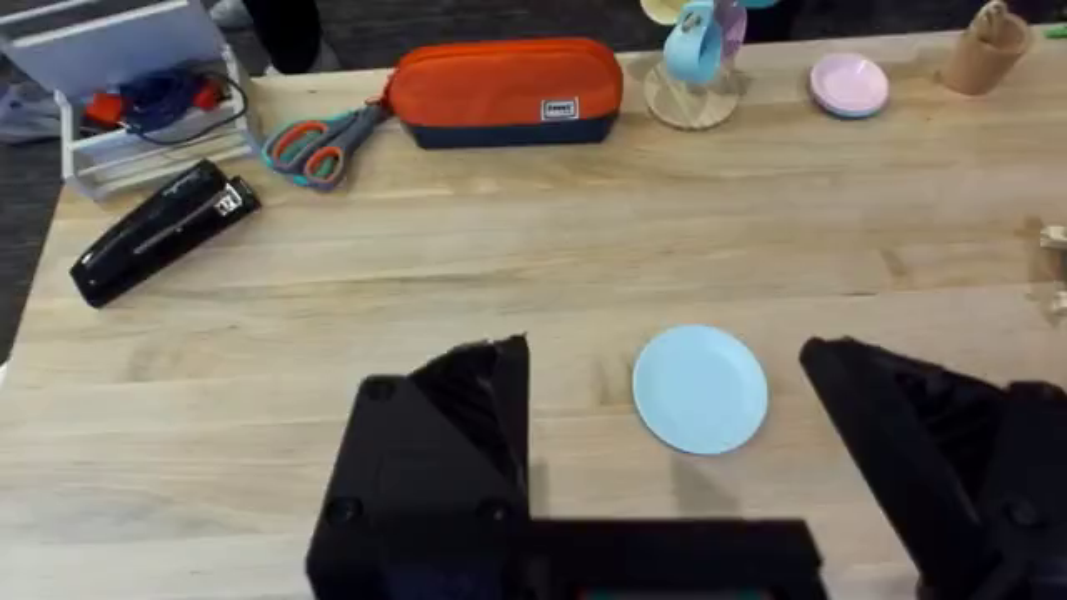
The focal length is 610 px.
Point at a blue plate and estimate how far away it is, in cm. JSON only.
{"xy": [701, 387], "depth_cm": 52.8}
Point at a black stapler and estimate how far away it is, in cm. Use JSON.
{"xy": [164, 232], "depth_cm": 58.7}
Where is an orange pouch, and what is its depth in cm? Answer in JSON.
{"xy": [505, 89], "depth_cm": 59.1}
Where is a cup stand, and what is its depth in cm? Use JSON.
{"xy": [692, 109], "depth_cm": 64.6}
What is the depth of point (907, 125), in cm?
63.4
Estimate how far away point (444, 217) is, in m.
0.615
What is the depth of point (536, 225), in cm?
60.6
